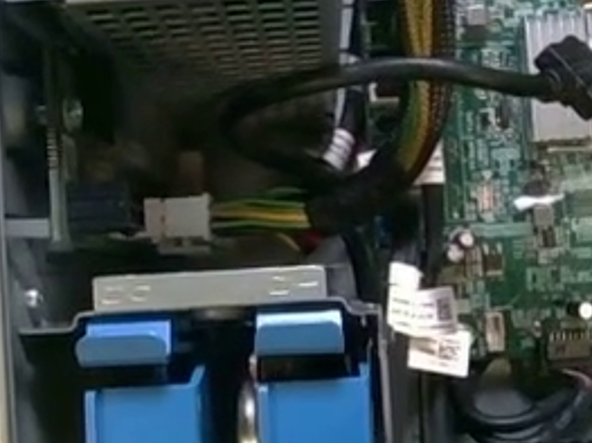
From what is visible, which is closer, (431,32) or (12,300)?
(12,300)

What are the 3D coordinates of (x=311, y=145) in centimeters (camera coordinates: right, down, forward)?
(0.5, -2.5, 30.0)

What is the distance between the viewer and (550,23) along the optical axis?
299mm

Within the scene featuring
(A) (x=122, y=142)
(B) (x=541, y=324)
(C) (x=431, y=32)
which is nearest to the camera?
(A) (x=122, y=142)

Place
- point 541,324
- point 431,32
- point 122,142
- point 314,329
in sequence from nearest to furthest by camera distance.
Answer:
point 314,329
point 122,142
point 431,32
point 541,324

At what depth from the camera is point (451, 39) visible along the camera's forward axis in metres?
0.230

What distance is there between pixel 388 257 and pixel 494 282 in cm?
6.0

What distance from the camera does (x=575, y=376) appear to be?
0.291 m

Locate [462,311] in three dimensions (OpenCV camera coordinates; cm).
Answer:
(5.6, 3.1, 29.9)

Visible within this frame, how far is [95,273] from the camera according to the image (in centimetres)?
20.1

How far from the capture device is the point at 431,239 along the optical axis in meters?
0.253

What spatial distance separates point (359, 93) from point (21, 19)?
6.23 inches

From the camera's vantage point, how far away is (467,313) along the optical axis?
29.9 centimetres

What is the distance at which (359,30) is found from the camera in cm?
30.3

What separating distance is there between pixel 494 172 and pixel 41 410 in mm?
185

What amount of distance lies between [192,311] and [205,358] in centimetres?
1.2

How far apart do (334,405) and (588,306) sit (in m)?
0.152

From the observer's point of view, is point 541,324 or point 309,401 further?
point 541,324

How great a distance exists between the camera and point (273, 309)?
168mm

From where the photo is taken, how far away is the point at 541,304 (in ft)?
0.979

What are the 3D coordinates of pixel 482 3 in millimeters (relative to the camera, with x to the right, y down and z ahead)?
(64, -74, 306)

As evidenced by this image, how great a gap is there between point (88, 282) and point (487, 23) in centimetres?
17.4
